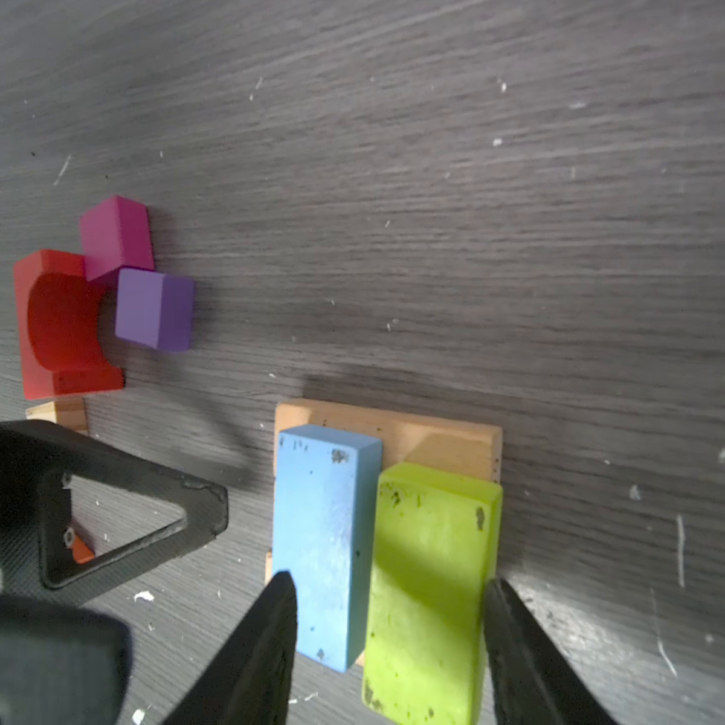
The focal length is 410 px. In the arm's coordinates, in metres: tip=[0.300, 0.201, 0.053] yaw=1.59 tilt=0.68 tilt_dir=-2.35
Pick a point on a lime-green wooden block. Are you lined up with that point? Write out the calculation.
Lime-green wooden block: pixel (437, 512)
Where the gripper would land, going straight down: (407, 575)
Error right in the picture ≈ 0.008 m
Error up in the picture ≈ 0.016 m
Picture right, in the arm's axes = (cos(yaw), sin(yaw)) = (cos(1.59), sin(1.59)) = (-0.019, 1.000)
Picture up, in the arm's axes = (-sin(yaw), cos(yaw)) = (-1.000, -0.019)
Move = error right × picture right + error up × picture up = 0.008 × (-0.019, 1.000) + 0.016 × (-1.000, -0.019) = (-0.016, 0.008) m
Goal = tip + move = (0.300, 0.201) + (-0.016, 0.008) = (0.284, 0.209) m
Length of the move = √((-0.016)² + 0.008²) = 0.018 m
Lined up (within 0.02 m)? 0.018 < 0.02, so yes
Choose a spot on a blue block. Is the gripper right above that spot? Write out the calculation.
Blue block: pixel (328, 461)
Where the gripper would land, going straight down: (407, 575)
Error right in the picture ≈ -0.025 m
Error up in the picture ≈ 0.024 m
Picture right, in the arm's axes = (cos(yaw), sin(yaw)) = (cos(1.59), sin(1.59)) = (-0.019, 1.000)
Picture up, in the arm's axes = (-sin(yaw), cos(yaw)) = (-1.000, -0.019)
Move = error right × picture right + error up × picture up = -0.025 × (-0.019, 1.000) + 0.024 × (-1.000, -0.019) = (-0.024, -0.025) m
Goal = tip + move = (0.300, 0.201) + (-0.024, -0.025) = (0.276, 0.176) m
Length of the move = √((-0.024)² + (-0.025)²) = 0.035 m
Lined up (within 0.02 m)? 0.035 ≥ 0.02, so no
